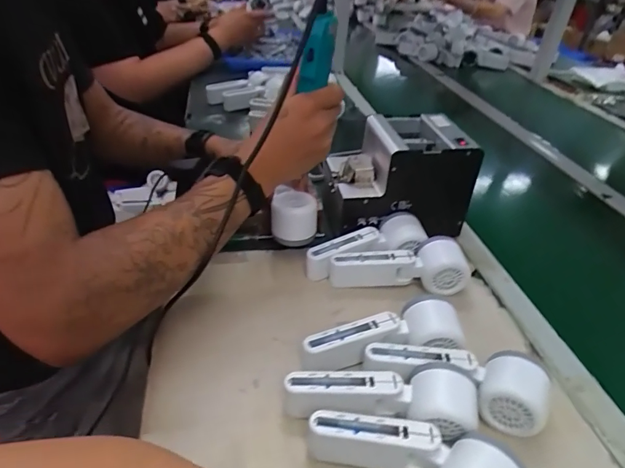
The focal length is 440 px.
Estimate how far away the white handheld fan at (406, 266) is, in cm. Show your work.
Endpoints: (330, 260), (471, 271)
Physical size ≈ 17.6 cm
Size in pixels = sqrt((471 - 330)^2 + (271 - 260)^2) = 141 px
Depth = focal length * physical size / size in pixels = 440 * 17.6 / 141 = 54.9 cm
